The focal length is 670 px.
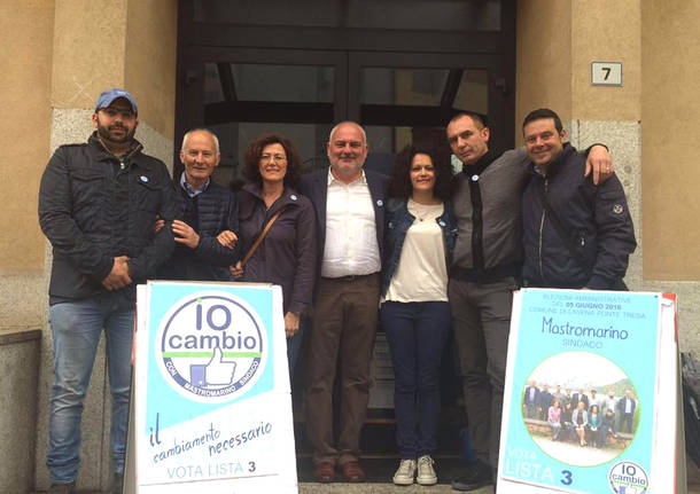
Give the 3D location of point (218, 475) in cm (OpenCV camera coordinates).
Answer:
(-52, 91, 267)

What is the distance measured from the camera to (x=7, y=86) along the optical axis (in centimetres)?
422

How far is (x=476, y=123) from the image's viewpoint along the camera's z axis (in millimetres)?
3672

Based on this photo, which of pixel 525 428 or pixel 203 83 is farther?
pixel 203 83

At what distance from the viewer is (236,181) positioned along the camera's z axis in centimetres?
459

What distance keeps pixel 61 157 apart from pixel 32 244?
1.13 m

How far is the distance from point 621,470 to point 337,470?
173 cm

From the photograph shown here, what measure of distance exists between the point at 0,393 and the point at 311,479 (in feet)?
5.60

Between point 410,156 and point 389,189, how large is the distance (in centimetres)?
22

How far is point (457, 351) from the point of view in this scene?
3881 millimetres

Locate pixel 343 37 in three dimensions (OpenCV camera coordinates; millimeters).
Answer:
(-45, -1493, 4777)

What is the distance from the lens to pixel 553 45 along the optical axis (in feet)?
13.9

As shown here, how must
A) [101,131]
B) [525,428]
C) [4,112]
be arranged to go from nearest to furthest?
[525,428], [101,131], [4,112]

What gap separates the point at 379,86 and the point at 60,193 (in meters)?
2.42

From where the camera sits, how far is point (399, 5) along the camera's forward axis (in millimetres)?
4875

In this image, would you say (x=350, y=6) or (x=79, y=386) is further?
(x=350, y=6)

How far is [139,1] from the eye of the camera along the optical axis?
4133 millimetres

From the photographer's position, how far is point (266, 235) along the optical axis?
3598 mm

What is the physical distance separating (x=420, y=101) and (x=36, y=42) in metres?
2.57

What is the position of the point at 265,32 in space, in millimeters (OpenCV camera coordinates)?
(-596, -1515, 4746)

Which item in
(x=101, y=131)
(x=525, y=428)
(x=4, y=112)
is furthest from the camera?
(x=4, y=112)

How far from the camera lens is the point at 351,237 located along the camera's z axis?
12.1 ft

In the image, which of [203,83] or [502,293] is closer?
[502,293]
